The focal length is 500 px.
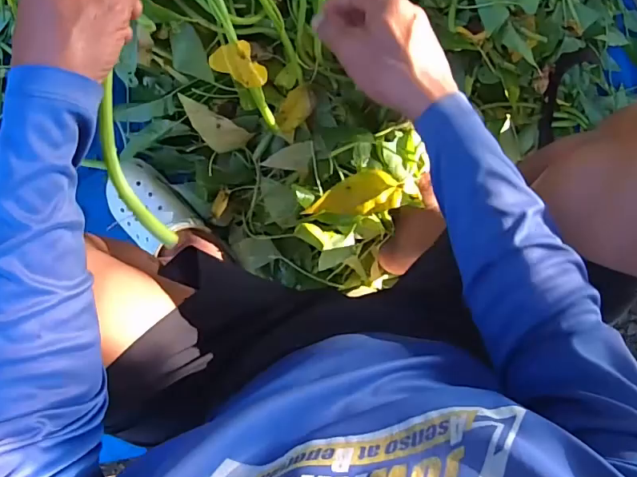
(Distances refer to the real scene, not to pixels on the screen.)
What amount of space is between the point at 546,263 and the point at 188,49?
456 millimetres

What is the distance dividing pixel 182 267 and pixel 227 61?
23.9 cm

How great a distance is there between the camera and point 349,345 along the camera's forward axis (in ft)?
1.184

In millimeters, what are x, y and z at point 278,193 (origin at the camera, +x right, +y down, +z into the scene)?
(-55, -63, 685)

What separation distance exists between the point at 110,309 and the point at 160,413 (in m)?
0.118

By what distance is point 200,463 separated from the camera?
25.5 centimetres

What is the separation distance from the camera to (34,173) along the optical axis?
25.0 centimetres

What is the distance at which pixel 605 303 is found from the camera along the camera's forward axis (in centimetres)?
38.2

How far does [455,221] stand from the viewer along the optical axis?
1.238 ft

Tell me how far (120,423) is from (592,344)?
0.400 m

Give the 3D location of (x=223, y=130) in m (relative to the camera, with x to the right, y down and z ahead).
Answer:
(-0.127, -0.146, 0.647)

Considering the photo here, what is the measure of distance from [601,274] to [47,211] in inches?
16.75

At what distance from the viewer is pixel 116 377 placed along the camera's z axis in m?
0.389

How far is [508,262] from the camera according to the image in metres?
0.349

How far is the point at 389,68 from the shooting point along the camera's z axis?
1.168 feet

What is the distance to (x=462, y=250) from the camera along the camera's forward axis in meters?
0.380

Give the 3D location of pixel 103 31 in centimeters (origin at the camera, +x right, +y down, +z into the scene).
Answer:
(-12.6, -12.5, 25.7)
